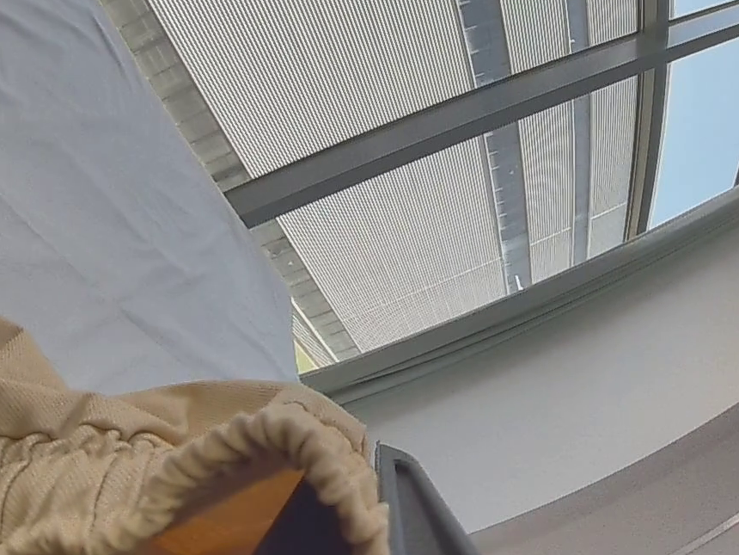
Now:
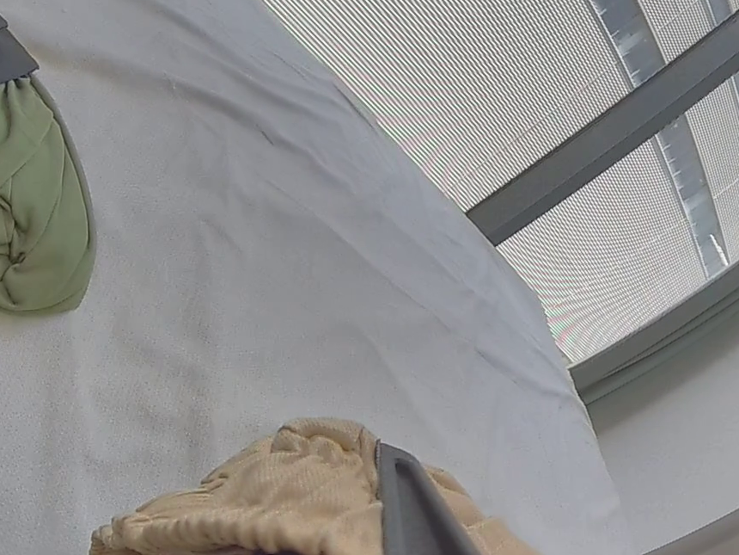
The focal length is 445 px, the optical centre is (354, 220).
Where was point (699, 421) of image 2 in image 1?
[441, 442]
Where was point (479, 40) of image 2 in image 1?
[270, 13]
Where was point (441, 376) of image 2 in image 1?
[32, 319]
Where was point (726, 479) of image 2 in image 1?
[459, 504]
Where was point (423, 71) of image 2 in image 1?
[205, 30]
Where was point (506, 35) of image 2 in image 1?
[300, 15]
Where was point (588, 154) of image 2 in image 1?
[361, 156]
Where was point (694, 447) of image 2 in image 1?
[433, 467]
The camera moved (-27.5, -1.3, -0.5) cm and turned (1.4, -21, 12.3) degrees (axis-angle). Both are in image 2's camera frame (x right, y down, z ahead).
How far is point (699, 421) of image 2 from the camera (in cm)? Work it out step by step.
Same point in image 1: (441, 442)
Lens distortion: too large to triangulate
Depth: about 147.4 cm
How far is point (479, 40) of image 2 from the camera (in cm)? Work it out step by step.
Same point in image 1: (270, 13)
Lens distortion: too large to triangulate
Depth: about 121.2 cm
